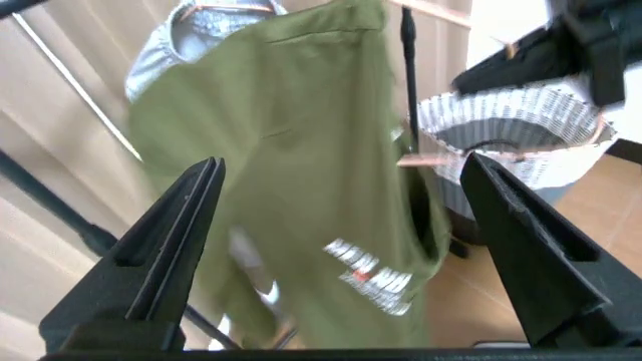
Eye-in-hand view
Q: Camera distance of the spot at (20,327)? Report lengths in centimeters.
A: 71.0cm.
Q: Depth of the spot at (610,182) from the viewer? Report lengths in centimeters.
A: 141.4cm.
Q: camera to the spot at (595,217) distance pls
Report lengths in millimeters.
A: 1329mm.
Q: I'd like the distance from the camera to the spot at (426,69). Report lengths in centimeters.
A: 143.3cm.
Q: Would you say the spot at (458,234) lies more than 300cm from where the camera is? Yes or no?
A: No.
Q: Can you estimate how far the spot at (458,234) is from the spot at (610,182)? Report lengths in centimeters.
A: 79.3cm.
